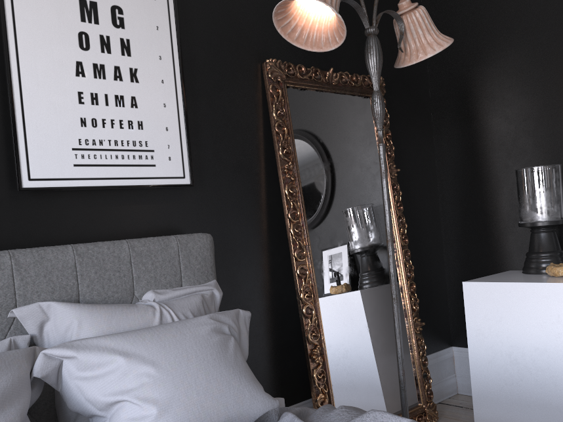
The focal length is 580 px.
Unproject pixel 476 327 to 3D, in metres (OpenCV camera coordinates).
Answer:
(1.10, 0.66, 3.27)

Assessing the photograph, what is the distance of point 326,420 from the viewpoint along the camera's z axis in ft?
5.83

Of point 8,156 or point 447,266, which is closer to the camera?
point 8,156

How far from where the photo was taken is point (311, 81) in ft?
11.0

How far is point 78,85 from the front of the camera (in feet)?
7.93

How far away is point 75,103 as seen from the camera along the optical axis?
2401mm

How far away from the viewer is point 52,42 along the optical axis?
7.75 ft

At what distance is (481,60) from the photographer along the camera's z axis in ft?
12.8

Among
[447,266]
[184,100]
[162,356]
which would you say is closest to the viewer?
[162,356]

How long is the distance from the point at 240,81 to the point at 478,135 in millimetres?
1775

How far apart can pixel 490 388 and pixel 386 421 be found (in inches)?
71.1

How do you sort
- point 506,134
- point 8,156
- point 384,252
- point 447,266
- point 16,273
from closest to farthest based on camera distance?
1. point 16,273
2. point 8,156
3. point 384,252
4. point 506,134
5. point 447,266

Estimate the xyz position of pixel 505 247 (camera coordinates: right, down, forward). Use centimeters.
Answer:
(147, 24, 381)

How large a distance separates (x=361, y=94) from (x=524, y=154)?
43.8 inches

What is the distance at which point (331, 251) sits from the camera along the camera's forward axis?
323 centimetres

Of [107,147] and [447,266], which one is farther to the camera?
[447,266]

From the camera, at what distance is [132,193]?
8.50 feet

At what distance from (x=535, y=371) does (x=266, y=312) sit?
1449 millimetres

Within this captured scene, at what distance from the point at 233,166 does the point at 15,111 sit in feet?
3.52

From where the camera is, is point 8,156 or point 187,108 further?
point 187,108

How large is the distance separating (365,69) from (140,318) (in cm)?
230

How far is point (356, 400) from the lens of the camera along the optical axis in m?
3.17

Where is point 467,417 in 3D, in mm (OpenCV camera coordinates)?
(1163, 1292, 3582)
